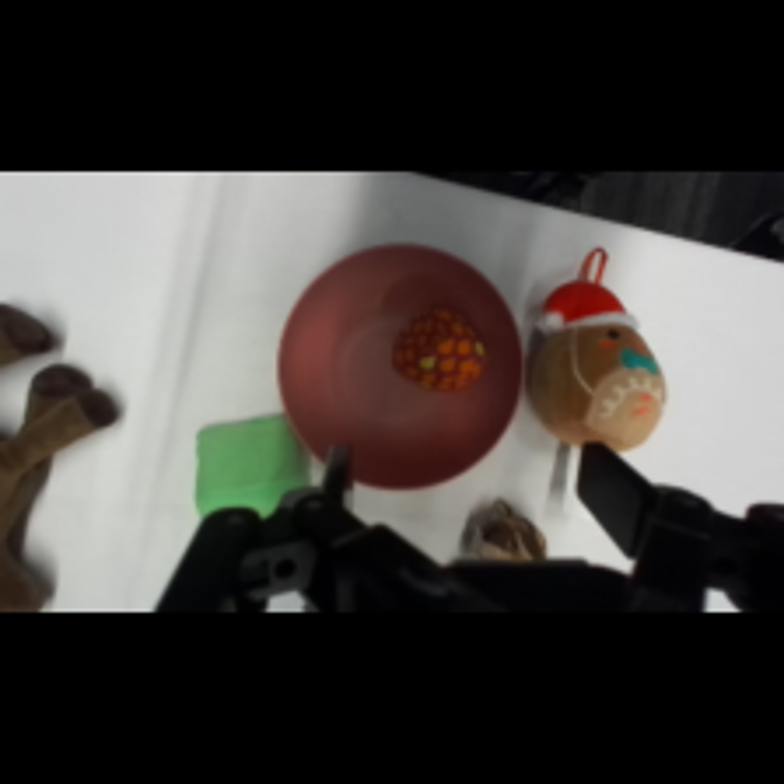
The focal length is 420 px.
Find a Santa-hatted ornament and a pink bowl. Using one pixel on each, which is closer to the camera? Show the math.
Santa-hatted ornament: pixel (596, 372), depth: about 29.9 cm
Pink bowl: pixel (400, 369), depth: about 33.2 cm
Compare the depths: 29.9 < 33.2
Closer: Santa-hatted ornament
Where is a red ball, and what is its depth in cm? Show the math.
Pixel: (439, 351)
Opposite edges: (411, 323), (470, 383)
Size in pixels = sqrt((470 - 411)^2 + (383 - 323)^2) = 84 px
True size: about 6.4 cm
Distance from the camera = focal length * true size / size in pixels = 420 * 6.4 / 84 = 32.0 cm
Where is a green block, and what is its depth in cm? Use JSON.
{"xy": [250, 463], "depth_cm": 31.4}
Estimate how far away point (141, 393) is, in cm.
33.2
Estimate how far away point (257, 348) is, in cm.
34.0
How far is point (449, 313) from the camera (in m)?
0.323
